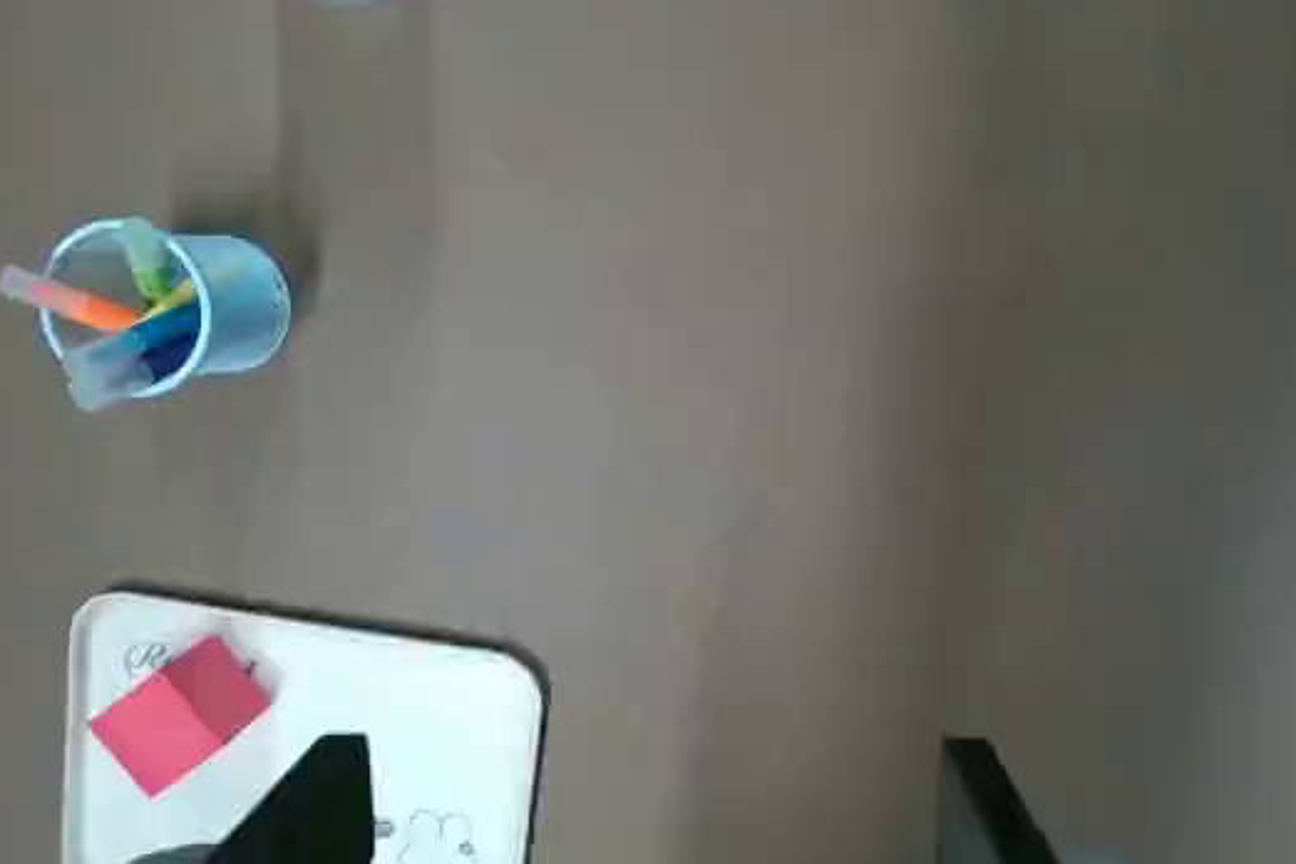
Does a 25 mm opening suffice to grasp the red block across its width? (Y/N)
N
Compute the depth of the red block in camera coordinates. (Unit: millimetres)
567 mm
